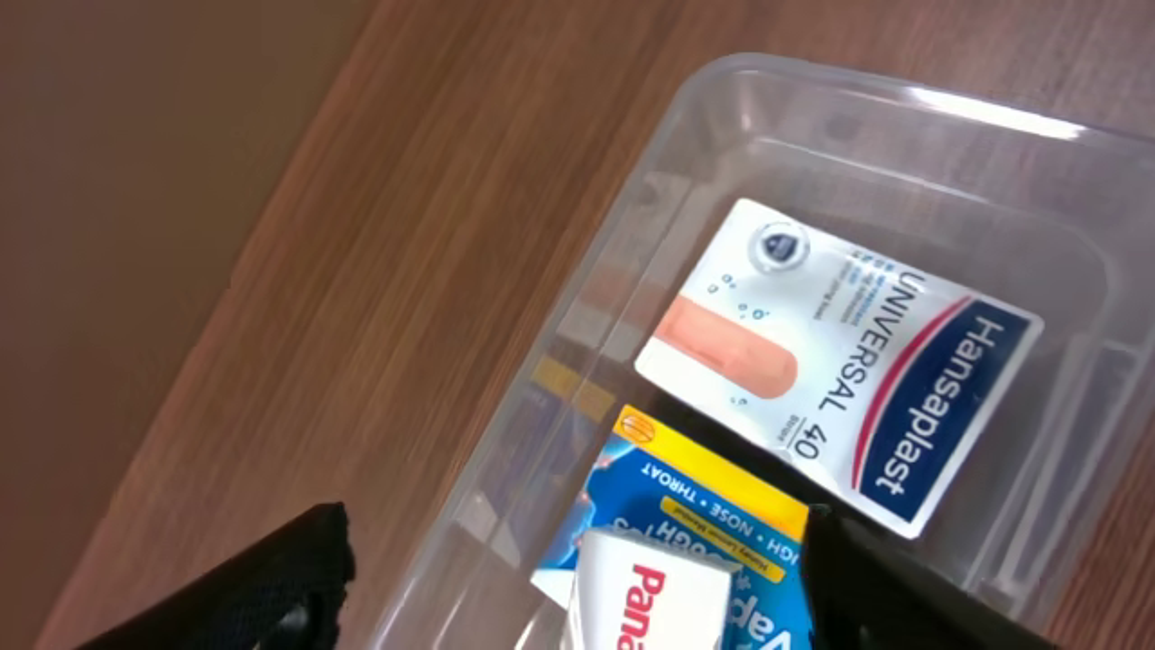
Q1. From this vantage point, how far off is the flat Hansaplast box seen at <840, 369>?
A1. 19.4 centimetres

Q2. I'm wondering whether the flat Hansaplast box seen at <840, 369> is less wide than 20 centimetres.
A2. Yes

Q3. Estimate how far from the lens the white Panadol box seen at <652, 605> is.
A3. 18.4 centimetres

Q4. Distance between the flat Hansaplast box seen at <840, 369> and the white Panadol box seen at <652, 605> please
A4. 9.8 centimetres

